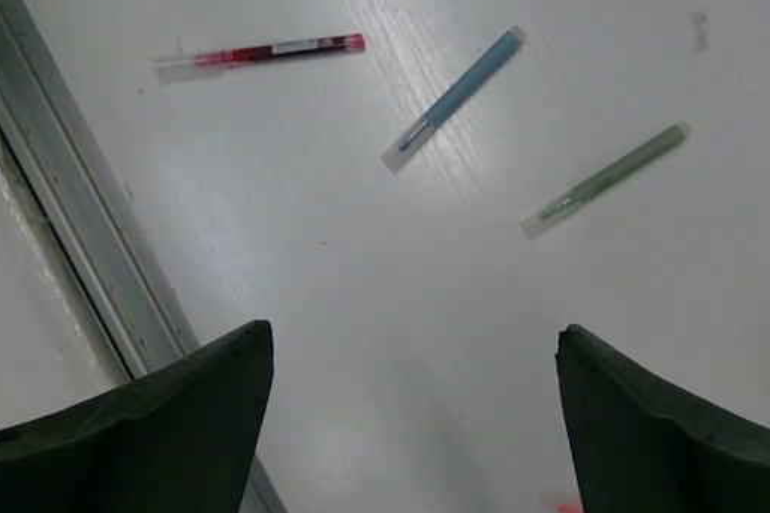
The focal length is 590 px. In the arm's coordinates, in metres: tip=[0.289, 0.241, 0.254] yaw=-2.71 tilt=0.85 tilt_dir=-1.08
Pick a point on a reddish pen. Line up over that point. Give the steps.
Reddish pen: at (351, 42)
Spot straight below the gripper: (453, 282)
Gap right in the image ≈ -0.066 m
Gap up in the image ≈ 0.155 m
Image right, in the arm's axes = (cos(yaw), sin(yaw)) = (cos(-2.71), sin(-2.71)) = (-0.908, -0.418)
Image up, in the arm's axes = (-sin(yaw), cos(yaw)) = (0.418, -0.908)
Move = gap right * image right + gap up * image up = -0.066 * (-0.908, -0.418) + 0.155 * (0.418, -0.908) = (0.125, -0.113) m
Target = tip + move = (0.289, 0.241) + (0.125, -0.113) = (0.414, 0.128) m
Length of the move = sqrt(0.125^2 + (-0.113)^2) = 0.169 m
Lined up to begin with (within 0.02 m)? 0.169 >= 0.02, so no
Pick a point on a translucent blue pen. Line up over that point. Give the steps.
Translucent blue pen: at (507, 45)
Spot straight below the gripper: (453, 282)
Gap right in the image ≈ 0.034 m
Gap up in the image ≈ 0.150 m
Image right, in the arm's axes = (cos(yaw), sin(yaw)) = (cos(-2.71), sin(-2.71)) = (-0.908, -0.418)
Image up, in the arm's axes = (-sin(yaw), cos(yaw)) = (0.418, -0.908)
Move = gap right * image right + gap up * image up = 0.034 * (-0.908, -0.418) + 0.150 * (0.418, -0.908) = (0.032, -0.150) m
Target = tip + move = (0.289, 0.241) + (0.032, -0.150) = (0.321, 0.091) m
Length of the move = sqrt(0.032^2 + (-0.150)^2) = 0.153 m
Lined up to begin with (within 0.02 m)? 0.153 >= 0.02, so no
